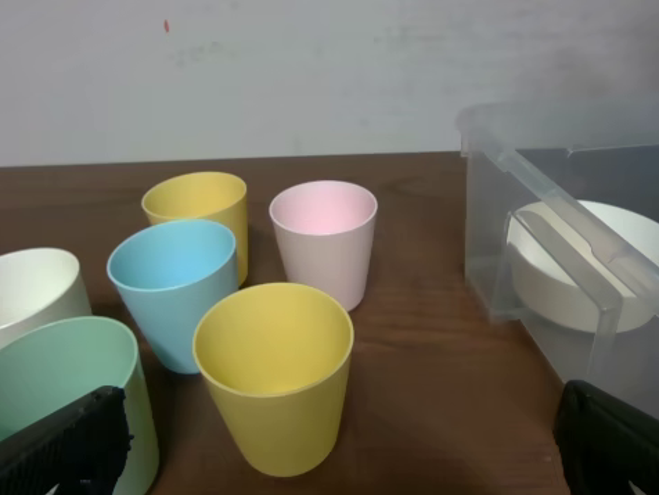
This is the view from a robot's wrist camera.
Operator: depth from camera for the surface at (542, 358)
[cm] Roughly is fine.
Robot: 30
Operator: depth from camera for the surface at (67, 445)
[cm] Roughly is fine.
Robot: 8
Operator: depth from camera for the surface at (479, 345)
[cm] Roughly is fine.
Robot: 31
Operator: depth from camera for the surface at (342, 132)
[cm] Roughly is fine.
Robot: 58
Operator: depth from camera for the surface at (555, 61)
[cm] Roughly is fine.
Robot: 52
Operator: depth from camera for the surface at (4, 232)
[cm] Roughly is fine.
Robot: 46
